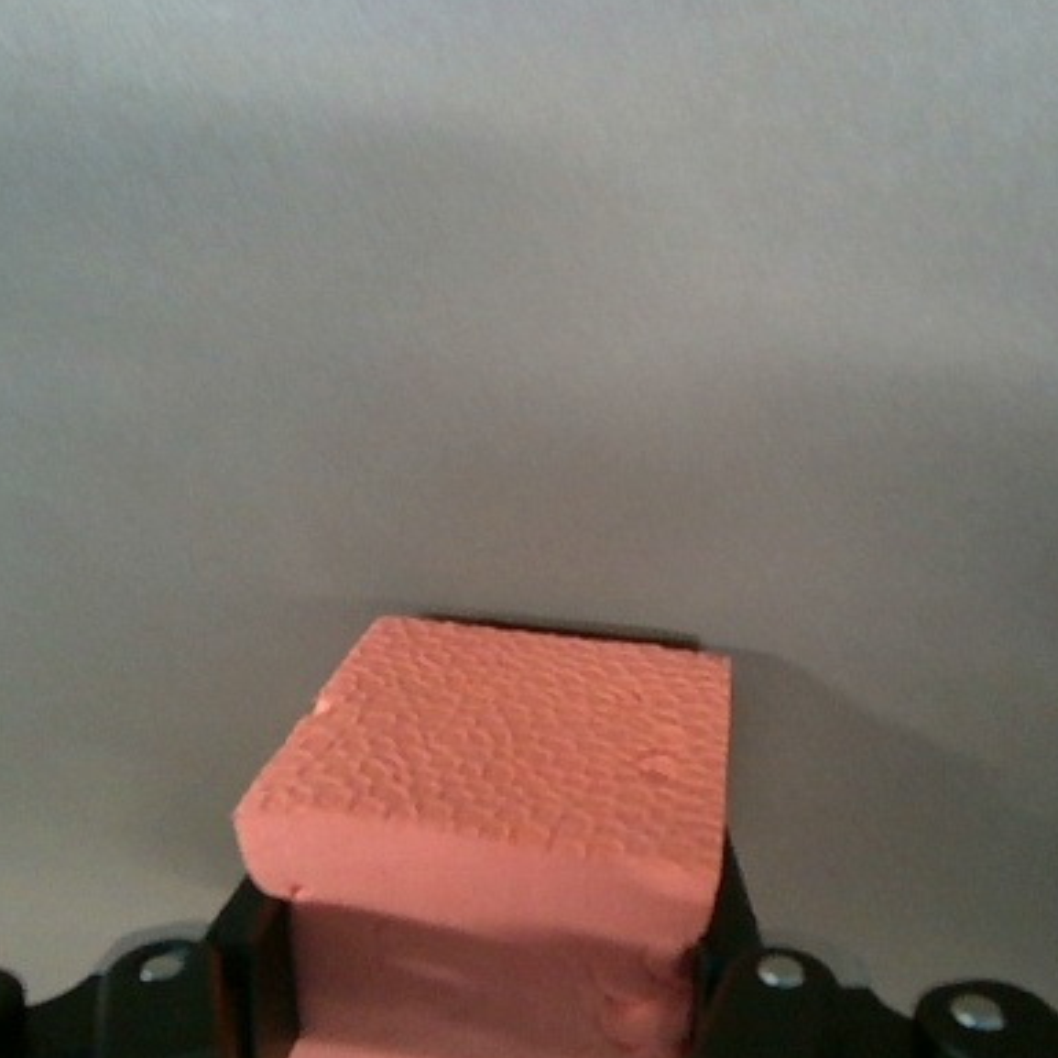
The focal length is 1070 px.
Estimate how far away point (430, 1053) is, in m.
0.135
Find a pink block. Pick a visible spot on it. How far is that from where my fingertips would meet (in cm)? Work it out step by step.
Where the fingertips would meet: at (502, 909), depth ≈ 16.4 cm
Pink block: at (490, 817), depth ≈ 13.0 cm
Forward = object depth − fingertip depth = 13.0 − 16.4 = -3.4 cm
Right of the fingertips ≈ 0.1 cm
Down from the fingertips ≈ -2.4 cm
Straight-line distance = √(forward² + right² + down²) = √((-3.4)² + 0.1² + (-2.4)²) = 4.2 cm
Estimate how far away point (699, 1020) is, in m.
0.127
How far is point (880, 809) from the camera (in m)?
0.190
